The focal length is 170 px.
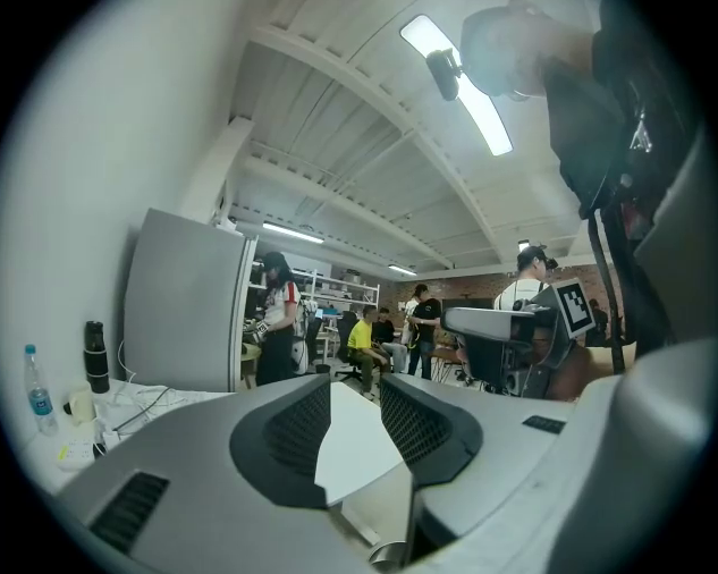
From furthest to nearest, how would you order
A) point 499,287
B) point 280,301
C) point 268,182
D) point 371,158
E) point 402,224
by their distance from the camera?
point 499,287
point 402,224
point 268,182
point 371,158
point 280,301

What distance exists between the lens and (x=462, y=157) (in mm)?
1467

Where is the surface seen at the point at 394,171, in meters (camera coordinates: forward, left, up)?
(1.898, -0.441, 1.450)

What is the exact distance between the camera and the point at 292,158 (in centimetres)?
175.9

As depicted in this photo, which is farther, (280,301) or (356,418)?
(280,301)

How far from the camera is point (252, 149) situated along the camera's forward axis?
1.547 m

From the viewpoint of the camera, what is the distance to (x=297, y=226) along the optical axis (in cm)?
361.0

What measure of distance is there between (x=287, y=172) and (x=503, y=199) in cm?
307.0

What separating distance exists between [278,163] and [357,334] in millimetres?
2612

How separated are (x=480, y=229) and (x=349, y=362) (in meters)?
3.394

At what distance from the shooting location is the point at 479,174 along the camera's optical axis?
1.628 metres

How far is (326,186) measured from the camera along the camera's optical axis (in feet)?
7.540

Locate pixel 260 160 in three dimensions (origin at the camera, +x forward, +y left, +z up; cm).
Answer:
(172.3, 126.1, 162.2)

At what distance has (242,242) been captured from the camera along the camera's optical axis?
0.741 metres

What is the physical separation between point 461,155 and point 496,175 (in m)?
0.577

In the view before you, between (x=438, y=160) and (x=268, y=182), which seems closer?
(x=438, y=160)

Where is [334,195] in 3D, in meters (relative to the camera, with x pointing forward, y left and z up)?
(2.150, 0.338, 1.239)

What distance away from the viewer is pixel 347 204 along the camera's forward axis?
2.564 metres

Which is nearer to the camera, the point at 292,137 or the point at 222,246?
the point at 222,246

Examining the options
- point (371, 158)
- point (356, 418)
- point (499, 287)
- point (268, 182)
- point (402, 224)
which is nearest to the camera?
point (356, 418)

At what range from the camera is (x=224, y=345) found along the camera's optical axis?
66.2cm

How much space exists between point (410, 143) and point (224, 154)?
1.795 metres

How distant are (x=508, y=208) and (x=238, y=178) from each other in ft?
12.617
